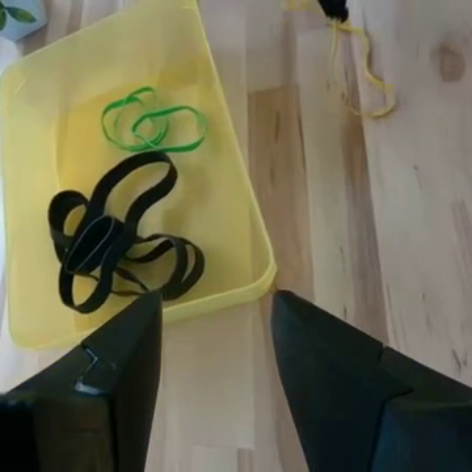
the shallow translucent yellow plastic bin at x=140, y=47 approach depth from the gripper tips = 320 millimetres.
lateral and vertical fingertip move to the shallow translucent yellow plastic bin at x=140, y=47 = 53 millimetres left; 88 millimetres up.
